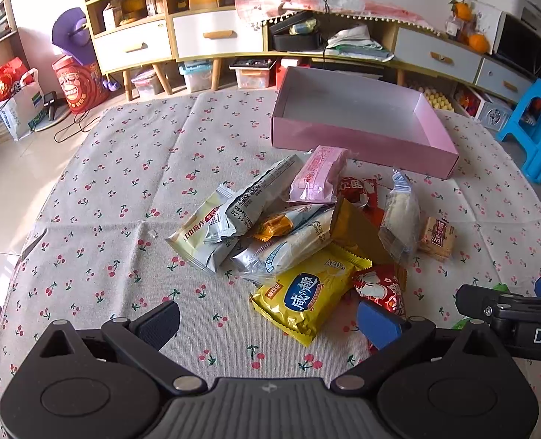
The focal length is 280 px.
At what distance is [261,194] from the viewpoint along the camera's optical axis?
23.9cm

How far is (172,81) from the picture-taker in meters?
1.168

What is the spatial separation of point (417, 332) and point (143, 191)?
308 mm

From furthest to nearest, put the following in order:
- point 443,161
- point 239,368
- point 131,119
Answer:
point 131,119, point 443,161, point 239,368

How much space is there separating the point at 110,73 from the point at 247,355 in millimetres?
1354

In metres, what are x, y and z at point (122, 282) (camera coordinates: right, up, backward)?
(-0.139, -0.057, -0.227)

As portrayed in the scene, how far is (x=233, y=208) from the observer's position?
0.725 feet

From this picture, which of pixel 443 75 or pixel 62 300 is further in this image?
pixel 443 75

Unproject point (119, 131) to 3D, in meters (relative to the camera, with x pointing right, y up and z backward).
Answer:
(-0.247, 0.149, -0.390)

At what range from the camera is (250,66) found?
1037 mm

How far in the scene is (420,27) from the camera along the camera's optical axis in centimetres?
80.4

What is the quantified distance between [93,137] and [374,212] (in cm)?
44.5

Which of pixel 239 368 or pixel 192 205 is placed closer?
pixel 239 368

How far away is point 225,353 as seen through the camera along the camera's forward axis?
19.1 centimetres

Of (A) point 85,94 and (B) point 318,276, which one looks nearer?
(B) point 318,276

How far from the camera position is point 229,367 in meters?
0.184

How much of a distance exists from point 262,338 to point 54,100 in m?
1.723

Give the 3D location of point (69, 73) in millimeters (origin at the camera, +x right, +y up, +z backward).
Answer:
(-1005, 766, -967)

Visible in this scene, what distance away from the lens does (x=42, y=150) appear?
998mm

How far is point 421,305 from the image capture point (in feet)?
0.705

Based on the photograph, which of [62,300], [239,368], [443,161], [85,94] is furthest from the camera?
[85,94]

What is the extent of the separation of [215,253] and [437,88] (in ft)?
5.383

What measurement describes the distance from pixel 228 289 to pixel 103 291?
0.124 m
